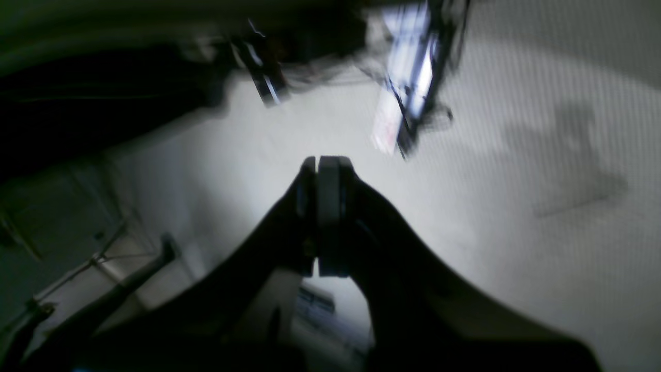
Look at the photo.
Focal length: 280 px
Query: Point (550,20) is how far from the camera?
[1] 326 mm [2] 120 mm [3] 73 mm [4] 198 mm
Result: [2]
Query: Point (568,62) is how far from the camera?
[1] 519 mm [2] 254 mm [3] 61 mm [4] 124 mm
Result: [4]
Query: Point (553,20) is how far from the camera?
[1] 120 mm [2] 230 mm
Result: [1]
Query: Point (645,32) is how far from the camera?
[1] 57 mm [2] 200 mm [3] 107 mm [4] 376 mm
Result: [3]
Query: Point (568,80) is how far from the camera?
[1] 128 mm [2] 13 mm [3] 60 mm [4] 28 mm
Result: [1]
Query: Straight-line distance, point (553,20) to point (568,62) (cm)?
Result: 1.9 cm.
